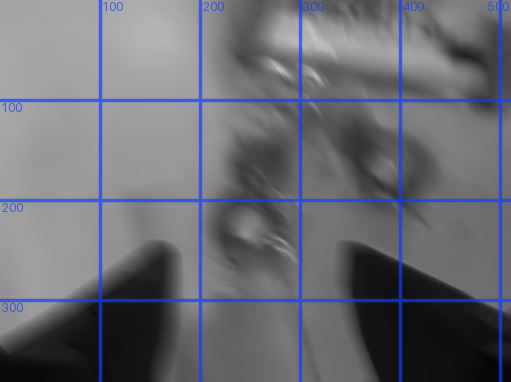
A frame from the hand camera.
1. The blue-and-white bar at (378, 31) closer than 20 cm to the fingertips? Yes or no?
Yes.
